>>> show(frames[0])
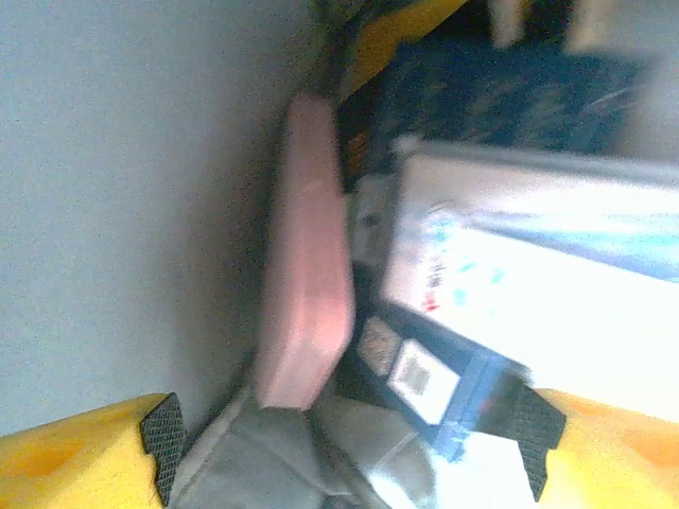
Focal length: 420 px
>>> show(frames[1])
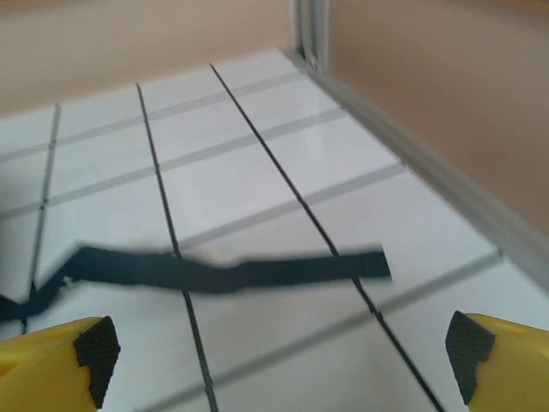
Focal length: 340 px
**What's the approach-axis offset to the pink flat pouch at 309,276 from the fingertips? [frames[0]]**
About 3.7 inches.

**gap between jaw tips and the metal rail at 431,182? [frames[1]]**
The fingertips are 8.5 inches from the metal rail at 431,182.

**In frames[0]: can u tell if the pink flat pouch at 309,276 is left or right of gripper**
That's left.

